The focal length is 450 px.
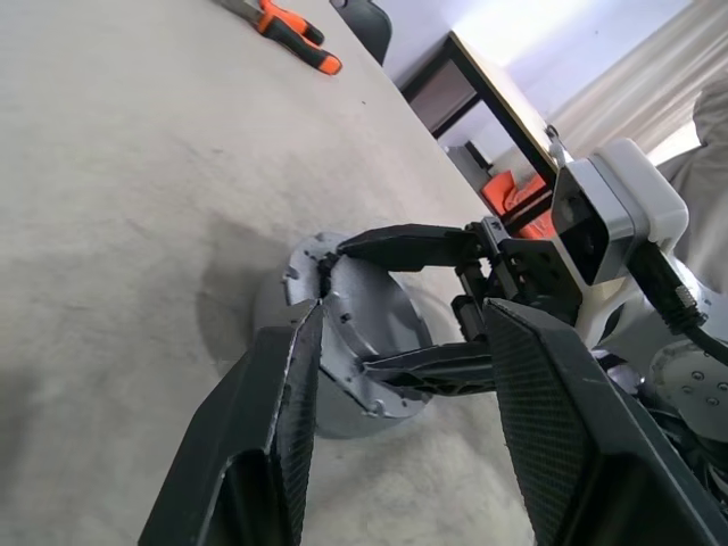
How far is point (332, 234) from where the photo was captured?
22.3 centimetres

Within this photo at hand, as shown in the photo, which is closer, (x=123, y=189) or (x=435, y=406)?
(x=123, y=189)

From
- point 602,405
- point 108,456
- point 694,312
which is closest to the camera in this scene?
point 602,405

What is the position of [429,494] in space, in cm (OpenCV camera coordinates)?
(3.0, 10.0, 20.2)

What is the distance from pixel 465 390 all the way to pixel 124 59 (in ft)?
0.791

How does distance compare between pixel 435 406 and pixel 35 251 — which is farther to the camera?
pixel 435 406

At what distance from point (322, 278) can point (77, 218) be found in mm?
97

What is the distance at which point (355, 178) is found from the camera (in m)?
0.340

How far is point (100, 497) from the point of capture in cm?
11.8

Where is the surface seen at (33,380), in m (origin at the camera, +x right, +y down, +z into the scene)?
(-0.092, 0.029, 0.123)

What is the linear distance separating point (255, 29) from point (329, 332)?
30.2 centimetres

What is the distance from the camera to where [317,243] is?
211 millimetres

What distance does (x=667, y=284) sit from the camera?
158mm

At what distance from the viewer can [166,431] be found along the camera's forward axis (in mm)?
140

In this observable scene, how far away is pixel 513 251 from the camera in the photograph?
0.221 m

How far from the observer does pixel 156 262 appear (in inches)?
6.94

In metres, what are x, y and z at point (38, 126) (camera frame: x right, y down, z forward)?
(-0.128, -0.059, 0.174)

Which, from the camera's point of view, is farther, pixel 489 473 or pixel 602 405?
pixel 489 473

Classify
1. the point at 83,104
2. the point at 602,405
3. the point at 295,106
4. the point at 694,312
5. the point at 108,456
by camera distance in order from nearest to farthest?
the point at 602,405 < the point at 108,456 < the point at 694,312 < the point at 83,104 < the point at 295,106

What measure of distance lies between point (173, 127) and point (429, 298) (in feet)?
0.624

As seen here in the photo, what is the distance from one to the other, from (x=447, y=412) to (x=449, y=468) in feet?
0.110

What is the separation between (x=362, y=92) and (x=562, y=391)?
446 mm

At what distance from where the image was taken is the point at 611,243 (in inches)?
6.30
